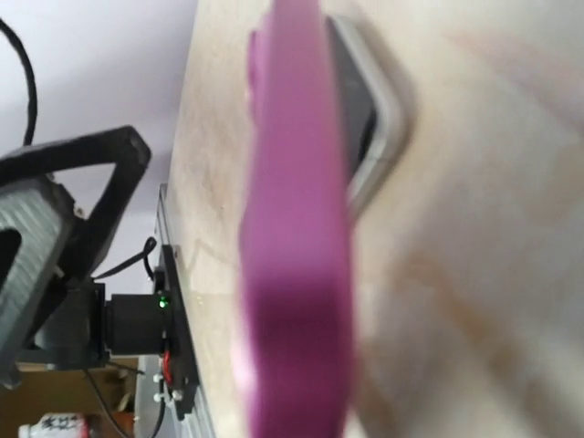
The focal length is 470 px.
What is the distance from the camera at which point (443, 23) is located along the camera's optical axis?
12.2 centimetres

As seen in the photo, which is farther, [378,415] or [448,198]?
[378,415]

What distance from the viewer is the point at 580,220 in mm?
85

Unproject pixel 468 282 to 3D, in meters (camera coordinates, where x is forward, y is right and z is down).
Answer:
(0.114, 0.046, 0.016)

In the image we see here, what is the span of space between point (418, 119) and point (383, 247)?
0.042 m

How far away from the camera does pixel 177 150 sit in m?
0.516

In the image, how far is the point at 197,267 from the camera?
15.56 inches

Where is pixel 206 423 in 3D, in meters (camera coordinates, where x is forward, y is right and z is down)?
(0.347, -0.064, 0.162)

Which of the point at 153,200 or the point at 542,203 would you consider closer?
the point at 542,203

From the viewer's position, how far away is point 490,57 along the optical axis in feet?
0.349

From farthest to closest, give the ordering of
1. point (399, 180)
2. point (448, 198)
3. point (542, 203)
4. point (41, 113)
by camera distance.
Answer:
point (41, 113) > point (399, 180) > point (448, 198) > point (542, 203)

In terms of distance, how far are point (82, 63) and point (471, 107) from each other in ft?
1.666

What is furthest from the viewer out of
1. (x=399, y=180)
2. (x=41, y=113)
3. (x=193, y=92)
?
(x=41, y=113)

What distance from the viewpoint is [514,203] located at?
10.1 cm

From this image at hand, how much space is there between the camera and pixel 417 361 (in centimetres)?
13.1

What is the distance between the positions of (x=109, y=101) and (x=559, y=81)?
1.782 ft

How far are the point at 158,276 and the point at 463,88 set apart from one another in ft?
1.496

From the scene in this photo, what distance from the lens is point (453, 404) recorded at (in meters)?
0.116

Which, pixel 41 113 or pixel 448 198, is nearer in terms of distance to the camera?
pixel 448 198

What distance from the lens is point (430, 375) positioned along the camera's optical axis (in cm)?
12.5

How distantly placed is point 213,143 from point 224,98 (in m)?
0.040

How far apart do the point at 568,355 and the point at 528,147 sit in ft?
0.150

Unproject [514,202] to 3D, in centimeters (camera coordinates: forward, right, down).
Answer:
(10.1, 5.2, -0.4)
